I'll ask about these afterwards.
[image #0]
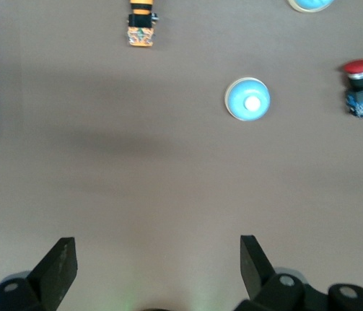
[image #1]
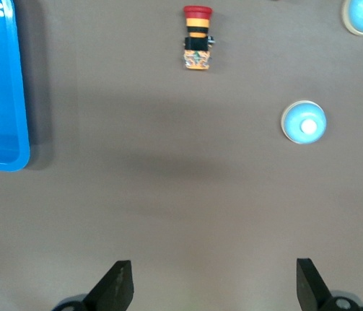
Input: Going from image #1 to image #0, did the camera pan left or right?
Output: right
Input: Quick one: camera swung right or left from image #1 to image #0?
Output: right
